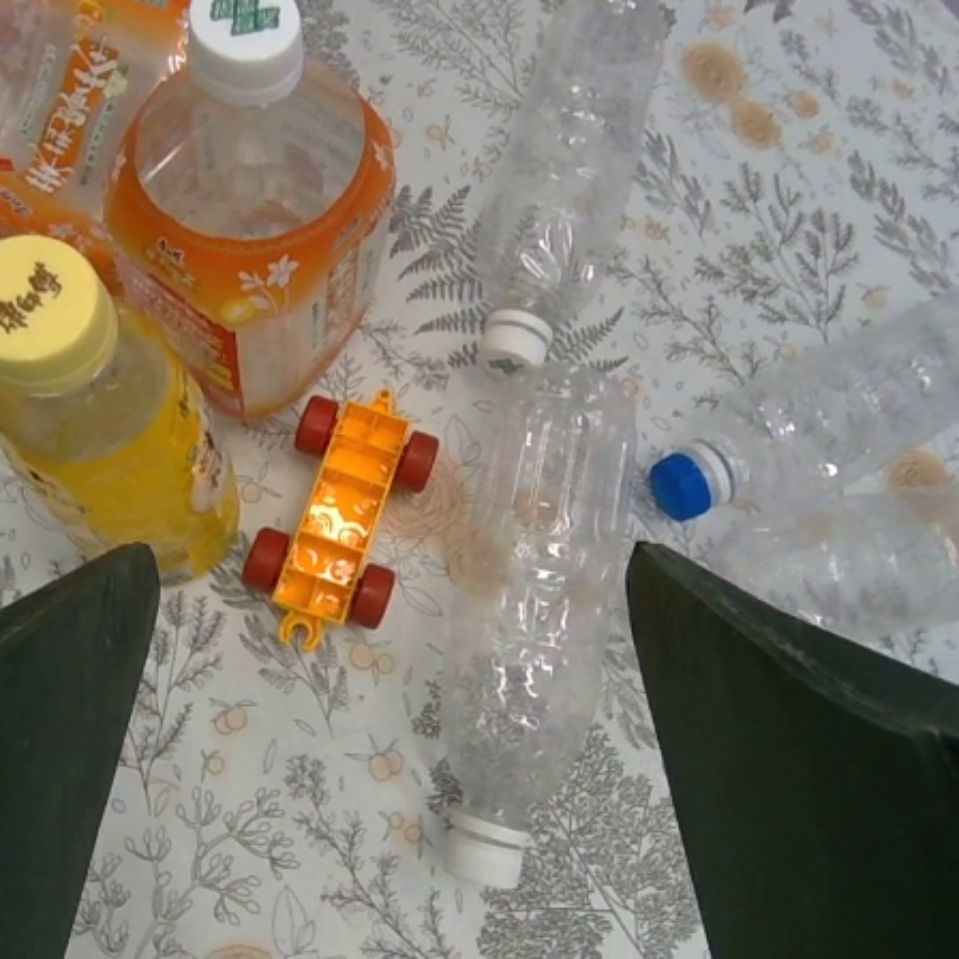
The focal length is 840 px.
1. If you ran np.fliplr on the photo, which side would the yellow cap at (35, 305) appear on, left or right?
Right
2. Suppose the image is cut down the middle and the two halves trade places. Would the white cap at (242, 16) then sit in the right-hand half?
Yes
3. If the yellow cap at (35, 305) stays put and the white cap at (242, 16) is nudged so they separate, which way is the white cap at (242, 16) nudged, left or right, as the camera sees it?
Right
